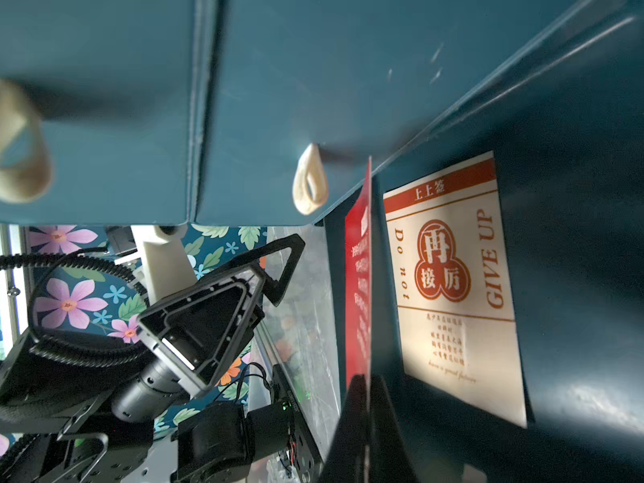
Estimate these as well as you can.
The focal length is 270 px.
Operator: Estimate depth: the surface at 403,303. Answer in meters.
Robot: The camera is 0.212 m from the surface at 403,303.
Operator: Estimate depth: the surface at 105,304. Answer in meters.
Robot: The camera is 0.634 m from the surface at 105,304.
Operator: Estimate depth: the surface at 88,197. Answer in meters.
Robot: The camera is 0.105 m from the surface at 88,197.
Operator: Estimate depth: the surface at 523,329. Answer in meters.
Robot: The camera is 0.131 m from the surface at 523,329.
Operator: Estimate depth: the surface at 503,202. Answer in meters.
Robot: The camera is 0.134 m from the surface at 503,202.
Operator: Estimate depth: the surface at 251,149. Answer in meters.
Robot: The camera is 0.092 m from the surface at 251,149.
